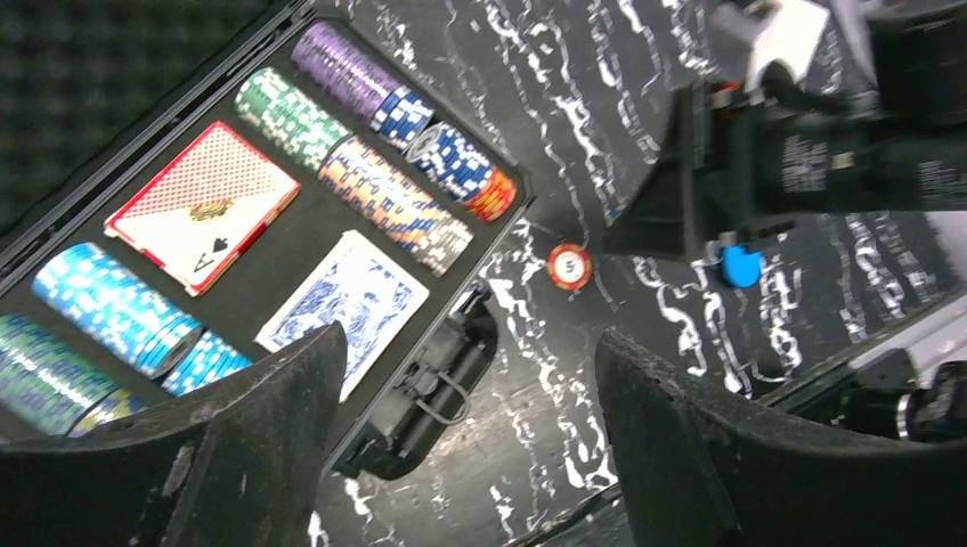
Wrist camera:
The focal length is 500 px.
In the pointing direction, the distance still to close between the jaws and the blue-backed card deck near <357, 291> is four inches.
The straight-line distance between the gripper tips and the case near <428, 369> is eight inches.
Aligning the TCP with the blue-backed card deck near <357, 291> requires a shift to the left.
